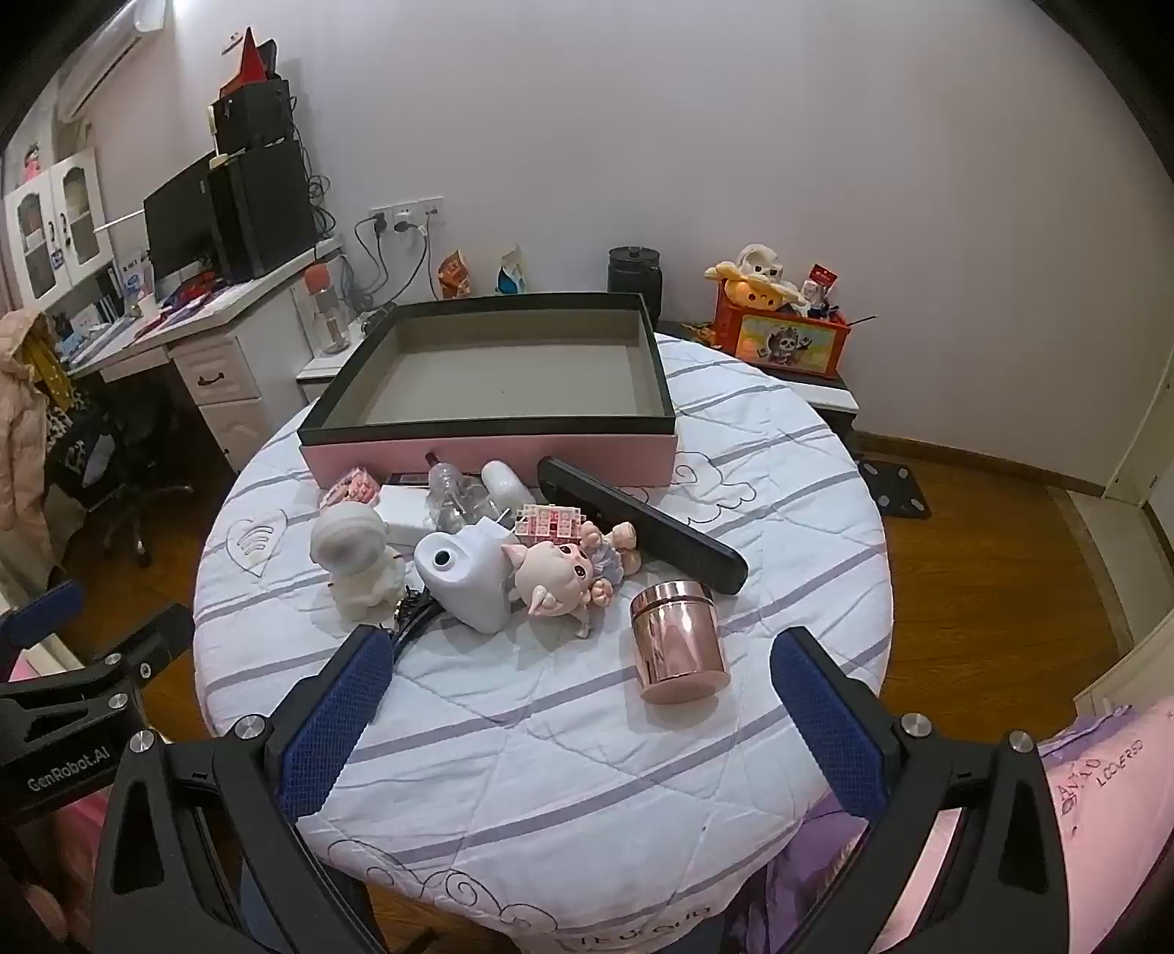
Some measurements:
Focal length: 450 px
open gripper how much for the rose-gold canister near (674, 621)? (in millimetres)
About 39 millimetres
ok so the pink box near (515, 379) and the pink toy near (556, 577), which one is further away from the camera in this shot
The pink box
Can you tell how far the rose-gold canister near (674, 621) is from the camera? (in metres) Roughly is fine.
About 0.21 metres
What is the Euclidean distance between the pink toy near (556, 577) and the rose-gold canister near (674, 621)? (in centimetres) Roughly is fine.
About 6 centimetres
